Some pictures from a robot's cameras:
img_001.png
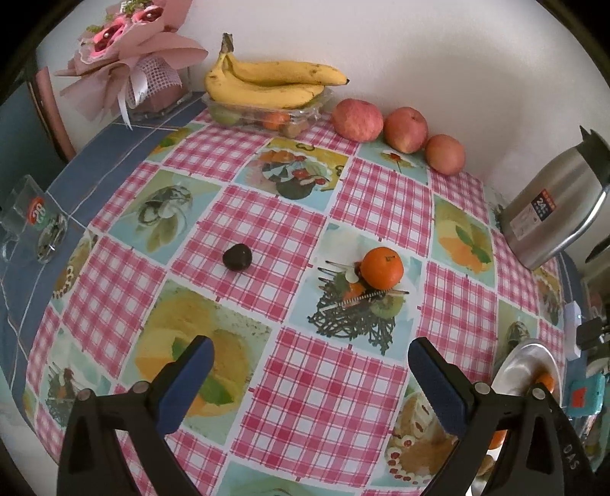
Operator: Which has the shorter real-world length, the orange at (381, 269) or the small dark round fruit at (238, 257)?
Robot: small dark round fruit
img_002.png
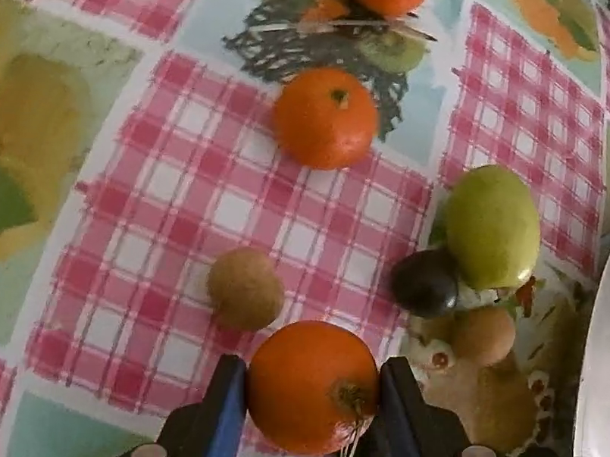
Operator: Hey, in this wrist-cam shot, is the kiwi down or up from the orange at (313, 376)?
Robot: up
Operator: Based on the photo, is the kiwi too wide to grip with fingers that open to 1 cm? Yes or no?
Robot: yes
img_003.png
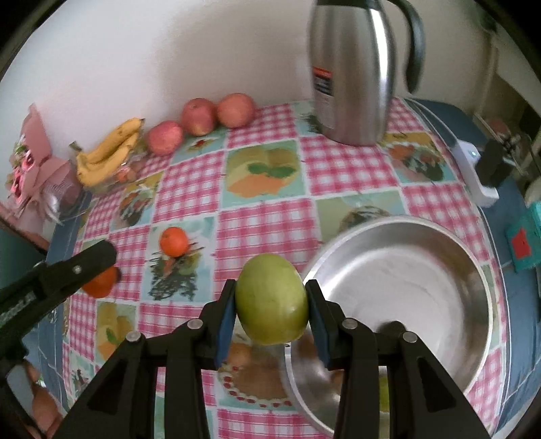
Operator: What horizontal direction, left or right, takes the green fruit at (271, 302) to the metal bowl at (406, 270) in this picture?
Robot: right
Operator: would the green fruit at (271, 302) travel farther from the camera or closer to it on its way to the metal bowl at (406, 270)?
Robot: farther
